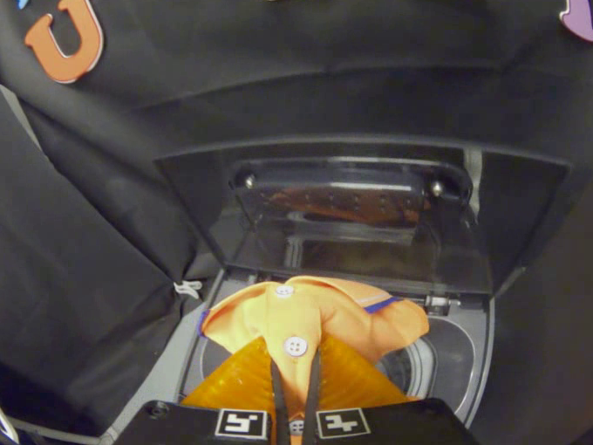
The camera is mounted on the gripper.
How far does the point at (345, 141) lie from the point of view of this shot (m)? 0.189
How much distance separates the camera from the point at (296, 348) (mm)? 115
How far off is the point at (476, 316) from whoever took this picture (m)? 0.268
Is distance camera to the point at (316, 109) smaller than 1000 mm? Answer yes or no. Yes
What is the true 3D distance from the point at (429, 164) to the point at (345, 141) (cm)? 6.3
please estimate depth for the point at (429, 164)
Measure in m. 0.180
